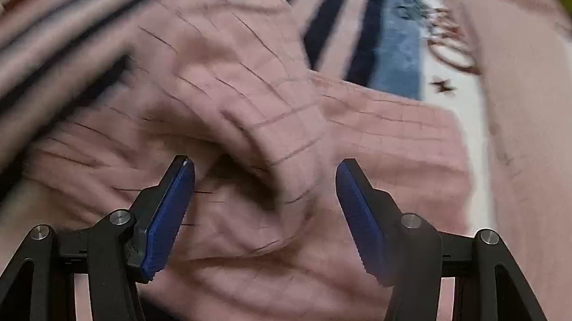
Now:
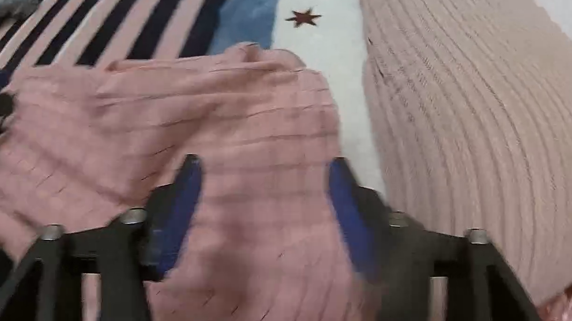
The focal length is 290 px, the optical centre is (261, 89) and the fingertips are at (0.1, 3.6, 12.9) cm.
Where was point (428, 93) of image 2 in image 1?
[537, 183]
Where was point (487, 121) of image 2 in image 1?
out of view
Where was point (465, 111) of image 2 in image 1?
[561, 205]
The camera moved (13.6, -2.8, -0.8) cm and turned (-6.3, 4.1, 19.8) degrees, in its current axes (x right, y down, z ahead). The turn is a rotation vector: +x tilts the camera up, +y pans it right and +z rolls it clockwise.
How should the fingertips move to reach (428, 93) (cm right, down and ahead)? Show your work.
Match in image 1: (537, 183)
Lens distortion: too large to triangulate
Depth: about 20.0 cm
Right of the camera: about 13.1 cm
Down from the camera: about 0.3 cm
Offset = (right, down, depth) - fingertips = (13.1, 0.3, 20.0) - (0.1, 3.6, 12.9) = (13.0, -3.3, 7.1) cm
Is that point where the fingertips would close? no
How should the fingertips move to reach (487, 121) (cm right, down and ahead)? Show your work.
Match in image 1: out of view, so can't triangulate
Depth: about 15.3 cm
Right of the camera: about 15.5 cm
Down from the camera: about 2.2 cm
Offset = (right, down, depth) - fingertips = (15.5, 2.2, 15.3) - (0.1, 3.6, 12.9) = (15.4, -1.4, 2.4) cm
Is that point where the fingertips would close? no
